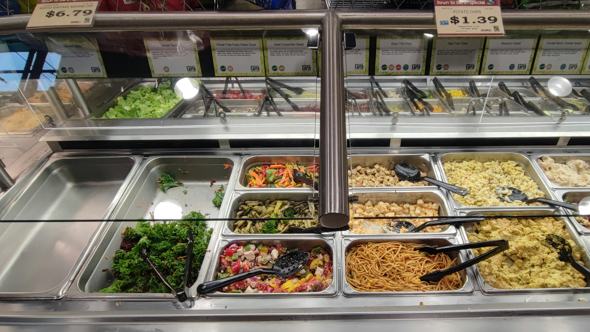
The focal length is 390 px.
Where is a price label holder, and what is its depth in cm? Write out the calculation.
Location: (64, 12)
Endpoints: (28, 19), (97, 7)
Apparent size = sqrt((97 - 28)**2 + (19 - 7)**2) = 70 px
Real size ~ 14.9 cm
Distance = focal length * real size / apparent size = 390 * 14.9 / 70 = 83.0 cm
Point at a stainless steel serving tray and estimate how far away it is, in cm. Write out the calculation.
Location: (145, 208)
Endpoints: (67, 297), (217, 155)
Apparent size = sqrt((217 - 67)**2 + (297 - 155)**2) = 207 px
Real size ~ 62.9 cm
Distance = focal length * real size / apparent size = 390 * 62.9 / 207 = 118.5 cm
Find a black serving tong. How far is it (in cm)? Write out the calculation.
Location: (465, 264)
Endpoints: (420, 277), (509, 242)
Apparent size = sqrt((509 - 420)**2 + (277 - 242)**2) = 96 px
Real size ~ 21.8 cm
Distance = focal length * real size / apparent size = 390 * 21.8 / 96 = 88.6 cm
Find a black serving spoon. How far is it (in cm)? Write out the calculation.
Location: (277, 269)
Endpoints: (197, 290), (309, 258)
Apparent size = sqrt((309 - 197)**2 + (290 - 258)**2) = 116 px
Real size ~ 29.2 cm
Distance = focal length * real size / apparent size = 390 * 29.2 / 116 = 98.2 cm
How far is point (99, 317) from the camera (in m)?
0.83
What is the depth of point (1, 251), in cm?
101.5
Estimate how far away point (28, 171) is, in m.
1.14
